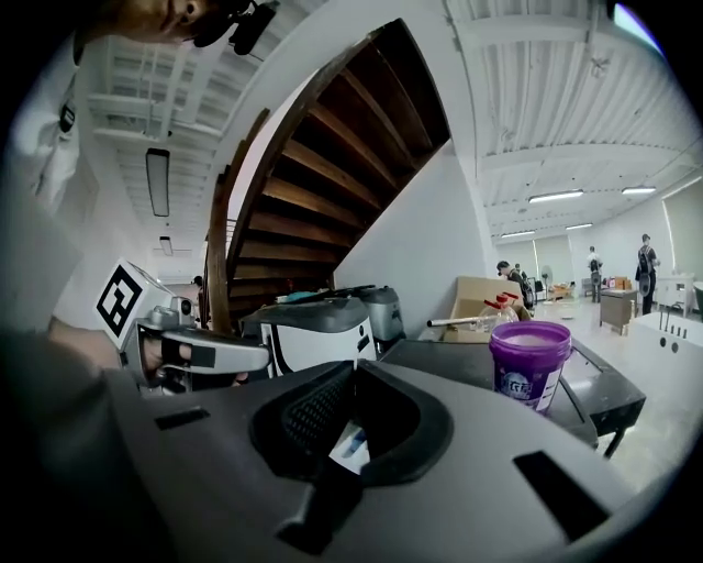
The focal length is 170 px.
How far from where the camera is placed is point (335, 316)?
68.1 cm

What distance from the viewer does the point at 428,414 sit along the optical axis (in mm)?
50

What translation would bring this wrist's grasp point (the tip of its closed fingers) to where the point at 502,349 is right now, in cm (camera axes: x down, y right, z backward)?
(7.0, 26.7, -12.1)

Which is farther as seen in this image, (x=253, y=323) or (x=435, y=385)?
(x=253, y=323)

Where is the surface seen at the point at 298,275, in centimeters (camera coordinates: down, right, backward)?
(-5.5, -67.7, -189.7)

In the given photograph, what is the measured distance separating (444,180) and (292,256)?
169.8cm

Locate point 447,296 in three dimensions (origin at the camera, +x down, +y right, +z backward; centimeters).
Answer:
(15.6, 88.2, -148.6)

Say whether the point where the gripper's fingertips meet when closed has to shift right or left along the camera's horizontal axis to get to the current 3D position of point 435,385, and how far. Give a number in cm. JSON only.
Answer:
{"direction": "right", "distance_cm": 4.5}

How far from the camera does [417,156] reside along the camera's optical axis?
1.424m

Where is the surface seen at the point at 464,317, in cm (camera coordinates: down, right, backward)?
(30.7, 89.4, -122.5)

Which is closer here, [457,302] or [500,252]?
[457,302]

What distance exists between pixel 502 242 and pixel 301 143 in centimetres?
650.1

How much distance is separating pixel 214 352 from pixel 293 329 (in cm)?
56.0

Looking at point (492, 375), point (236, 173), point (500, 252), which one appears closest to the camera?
point (492, 375)

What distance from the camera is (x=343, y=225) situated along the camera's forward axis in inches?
68.26

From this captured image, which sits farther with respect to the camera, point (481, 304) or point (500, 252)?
point (500, 252)

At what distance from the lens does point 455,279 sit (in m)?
1.442

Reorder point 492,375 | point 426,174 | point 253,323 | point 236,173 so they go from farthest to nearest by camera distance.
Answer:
1. point 426,174
2. point 236,173
3. point 253,323
4. point 492,375

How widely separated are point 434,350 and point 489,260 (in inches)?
57.45

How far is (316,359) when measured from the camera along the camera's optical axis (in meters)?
0.623

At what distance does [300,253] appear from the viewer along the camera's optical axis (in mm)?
1674

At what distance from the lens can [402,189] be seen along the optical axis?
1617 mm

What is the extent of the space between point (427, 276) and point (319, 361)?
1333mm

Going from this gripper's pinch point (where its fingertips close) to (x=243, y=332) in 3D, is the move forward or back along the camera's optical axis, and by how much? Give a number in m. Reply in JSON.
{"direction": "forward", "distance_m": 0.650}

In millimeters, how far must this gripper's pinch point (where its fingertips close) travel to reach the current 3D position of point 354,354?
658

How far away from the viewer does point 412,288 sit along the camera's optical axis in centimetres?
167.0

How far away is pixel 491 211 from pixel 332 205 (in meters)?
3.879
